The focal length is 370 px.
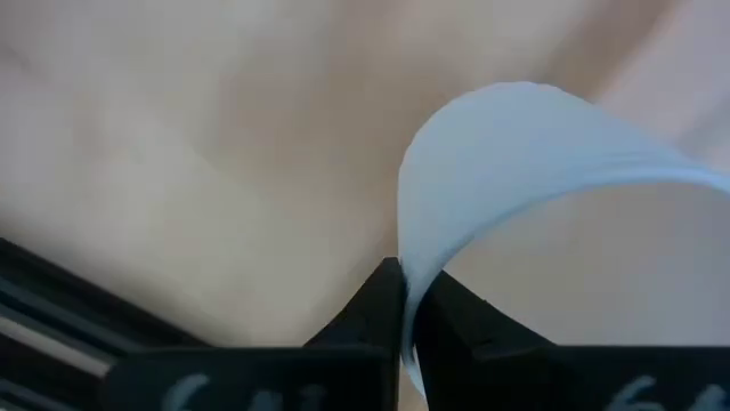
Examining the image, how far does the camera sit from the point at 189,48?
149 mm

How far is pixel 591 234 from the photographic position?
0.188 metres

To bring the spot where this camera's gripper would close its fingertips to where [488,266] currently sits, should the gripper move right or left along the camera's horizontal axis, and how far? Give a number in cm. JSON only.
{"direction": "right", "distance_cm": 5.3}

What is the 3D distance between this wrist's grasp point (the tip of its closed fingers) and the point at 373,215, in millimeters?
72

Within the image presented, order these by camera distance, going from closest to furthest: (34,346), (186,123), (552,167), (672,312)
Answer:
1. (552,167)
2. (186,123)
3. (34,346)
4. (672,312)

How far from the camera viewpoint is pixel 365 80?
0.157 m

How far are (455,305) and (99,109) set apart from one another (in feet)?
0.550

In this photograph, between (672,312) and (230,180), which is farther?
(672,312)

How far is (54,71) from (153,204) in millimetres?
65

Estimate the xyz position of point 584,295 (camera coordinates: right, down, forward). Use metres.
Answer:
(0.119, 0.047, 0.202)

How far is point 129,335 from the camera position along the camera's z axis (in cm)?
18.5

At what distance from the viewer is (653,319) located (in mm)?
210

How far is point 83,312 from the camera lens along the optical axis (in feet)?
0.589

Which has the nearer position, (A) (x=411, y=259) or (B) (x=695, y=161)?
(A) (x=411, y=259)

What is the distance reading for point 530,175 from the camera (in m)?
0.080

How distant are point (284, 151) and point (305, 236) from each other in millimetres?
43

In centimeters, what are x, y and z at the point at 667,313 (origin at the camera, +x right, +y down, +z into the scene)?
(17.1, 5.9, 20.8)

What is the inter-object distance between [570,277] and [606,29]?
0.397 ft

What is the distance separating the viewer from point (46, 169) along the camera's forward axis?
164 millimetres

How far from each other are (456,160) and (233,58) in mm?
105

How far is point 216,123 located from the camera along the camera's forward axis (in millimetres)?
161

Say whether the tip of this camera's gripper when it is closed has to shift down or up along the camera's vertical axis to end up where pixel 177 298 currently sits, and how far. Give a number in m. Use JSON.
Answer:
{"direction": "down", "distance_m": 0.027}

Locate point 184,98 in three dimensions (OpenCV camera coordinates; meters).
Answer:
(-0.078, -0.047, 0.156)

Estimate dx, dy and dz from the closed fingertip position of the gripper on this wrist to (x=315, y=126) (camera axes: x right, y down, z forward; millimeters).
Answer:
(-33, -56, 53)

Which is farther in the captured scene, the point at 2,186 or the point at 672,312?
the point at 672,312

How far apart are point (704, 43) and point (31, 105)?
287mm

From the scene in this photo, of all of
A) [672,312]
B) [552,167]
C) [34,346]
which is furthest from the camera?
[672,312]
